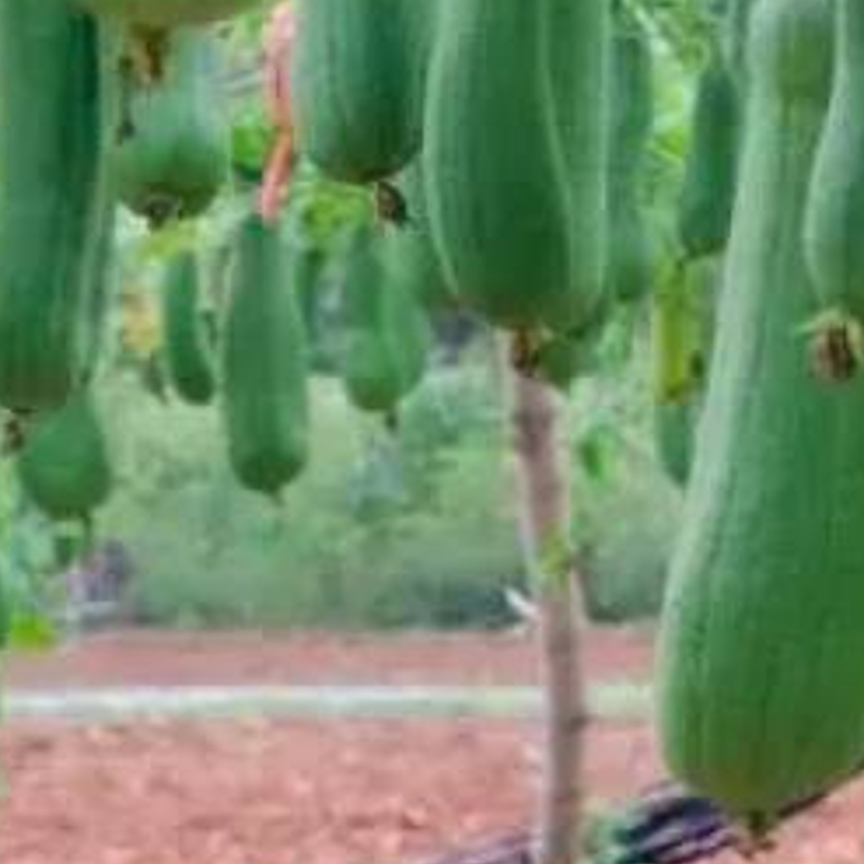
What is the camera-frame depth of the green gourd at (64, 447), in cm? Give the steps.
Edges: (80, 390), (80, 520)
Physical span across the line of sight ≈ 18.4 cm
Span in the image = 520 - 390 = 130 px
Focal length ≈ 3820 px
Distance from the camera = focal length · physical span / span in the image = 3820 · 18.4 / 130 = 540.7 cm
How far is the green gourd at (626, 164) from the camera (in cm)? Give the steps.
Edges: (632, 25), (626, 303)
Physical span across the line of sight ≈ 29.2 cm
Span in the image = √((632 - 626)² + (303 - 25)²) = 278 px
Distance from the camera = focal length · physical span / span in the image = 3820 · 29.2 / 278 = 401.2 cm
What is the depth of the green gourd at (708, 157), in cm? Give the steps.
Edges: (723, 61), (695, 258)
Physical span across the line of sight ≈ 18.8 cm
Span in the image = √((723 - 695)² + (258 - 61)²) = 199 px
Distance from the camera = focal length · physical span / span in the image = 3820 · 18.8 / 199 = 360.9 cm
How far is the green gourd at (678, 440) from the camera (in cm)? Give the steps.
Edges: (678, 395), (678, 486)
Physical span across the line of sight ≈ 14.2 cm
Span in the image = 486 - 395 = 91 px
Distance from the camera = focal length · physical span / span in the image = 3820 · 14.2 / 91 = 596.1 cm
